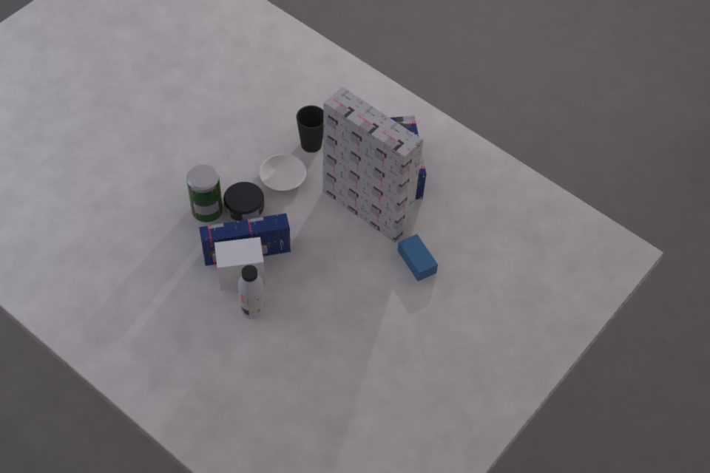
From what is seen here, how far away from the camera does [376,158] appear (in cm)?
204.0

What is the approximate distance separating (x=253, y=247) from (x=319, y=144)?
1.133 ft

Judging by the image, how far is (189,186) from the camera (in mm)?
2130

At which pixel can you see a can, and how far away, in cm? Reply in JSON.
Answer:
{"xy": [243, 201], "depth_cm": 221.2}

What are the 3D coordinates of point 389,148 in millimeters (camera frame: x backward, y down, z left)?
(-1984, -166, -65)

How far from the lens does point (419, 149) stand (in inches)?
79.01

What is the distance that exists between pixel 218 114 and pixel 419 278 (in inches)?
24.31

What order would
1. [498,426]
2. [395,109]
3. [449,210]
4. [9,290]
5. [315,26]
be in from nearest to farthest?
[498,426]
[9,290]
[449,210]
[395,109]
[315,26]

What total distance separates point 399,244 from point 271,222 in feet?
0.88

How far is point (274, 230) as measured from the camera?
6.918ft

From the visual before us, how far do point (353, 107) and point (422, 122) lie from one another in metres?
0.40

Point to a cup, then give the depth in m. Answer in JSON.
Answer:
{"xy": [310, 128], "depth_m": 2.252}

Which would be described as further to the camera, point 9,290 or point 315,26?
point 315,26

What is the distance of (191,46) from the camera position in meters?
2.50

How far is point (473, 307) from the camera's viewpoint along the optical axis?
2.13 metres

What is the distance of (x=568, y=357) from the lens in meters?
2.07

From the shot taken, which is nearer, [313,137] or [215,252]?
[215,252]

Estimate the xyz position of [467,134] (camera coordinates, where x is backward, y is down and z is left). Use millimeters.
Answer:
(-2379, -229, -253)

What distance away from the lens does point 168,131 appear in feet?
7.73
